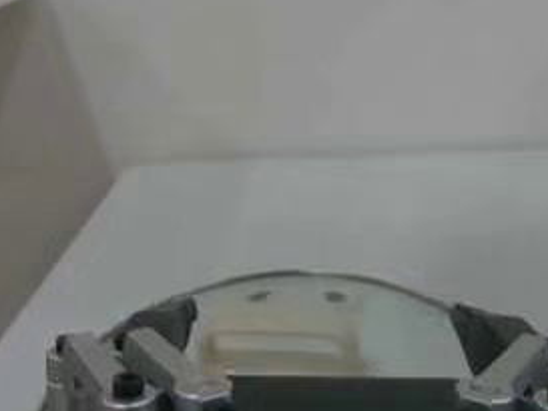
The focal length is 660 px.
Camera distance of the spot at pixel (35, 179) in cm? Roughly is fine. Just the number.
77
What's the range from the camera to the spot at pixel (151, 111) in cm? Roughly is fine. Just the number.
71
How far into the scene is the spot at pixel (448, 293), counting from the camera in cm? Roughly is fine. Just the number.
47
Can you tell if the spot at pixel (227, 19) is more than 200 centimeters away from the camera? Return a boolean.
False
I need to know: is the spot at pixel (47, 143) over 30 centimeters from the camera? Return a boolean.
True
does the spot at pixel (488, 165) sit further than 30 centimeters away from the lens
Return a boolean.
True
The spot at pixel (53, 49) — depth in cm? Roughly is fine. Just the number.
69
